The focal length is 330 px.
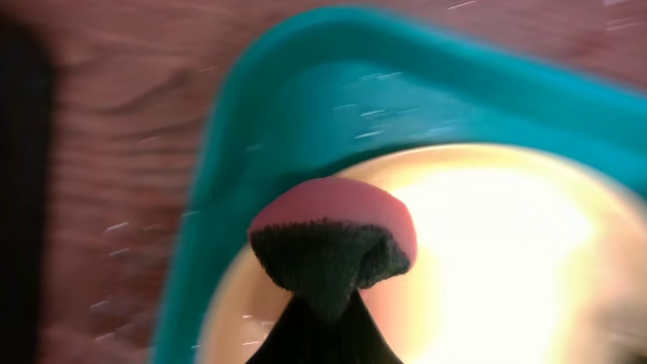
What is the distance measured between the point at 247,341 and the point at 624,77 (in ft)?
0.61

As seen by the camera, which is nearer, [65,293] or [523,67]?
[523,67]

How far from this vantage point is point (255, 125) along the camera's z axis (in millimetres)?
129

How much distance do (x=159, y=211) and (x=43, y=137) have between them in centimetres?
5.3

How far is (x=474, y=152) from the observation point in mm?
127

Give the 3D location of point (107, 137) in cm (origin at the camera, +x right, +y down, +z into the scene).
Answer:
(-8.9, -1.9, 13.3)

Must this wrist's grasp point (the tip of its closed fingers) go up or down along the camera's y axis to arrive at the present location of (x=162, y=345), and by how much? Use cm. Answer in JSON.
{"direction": "down", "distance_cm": 3.9}

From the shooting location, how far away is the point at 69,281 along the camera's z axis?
0.14m

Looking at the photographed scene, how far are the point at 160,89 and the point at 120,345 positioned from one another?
0.12 m

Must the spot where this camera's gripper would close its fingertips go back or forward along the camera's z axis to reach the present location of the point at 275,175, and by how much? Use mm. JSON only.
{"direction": "forward", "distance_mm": 37}

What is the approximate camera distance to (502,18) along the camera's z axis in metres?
0.12

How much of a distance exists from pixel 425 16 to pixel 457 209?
76 mm

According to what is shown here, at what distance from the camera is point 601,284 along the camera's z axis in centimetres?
13.4

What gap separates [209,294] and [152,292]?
0.03 meters

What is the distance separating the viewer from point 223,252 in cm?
13.7

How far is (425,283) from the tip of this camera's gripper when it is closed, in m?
0.06

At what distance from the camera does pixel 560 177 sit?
12.9 centimetres

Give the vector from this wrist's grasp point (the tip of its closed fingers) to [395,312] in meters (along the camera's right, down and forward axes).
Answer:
(0.031, 0.021, 0.042)

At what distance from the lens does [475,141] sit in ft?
0.42

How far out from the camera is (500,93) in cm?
12.4

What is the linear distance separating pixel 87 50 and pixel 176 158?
5.4cm

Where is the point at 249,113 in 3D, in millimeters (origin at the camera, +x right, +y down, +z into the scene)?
(-30, -27, 129)

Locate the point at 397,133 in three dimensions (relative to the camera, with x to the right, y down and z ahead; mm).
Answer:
(29, -19, 129)

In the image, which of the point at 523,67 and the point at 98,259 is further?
the point at 98,259
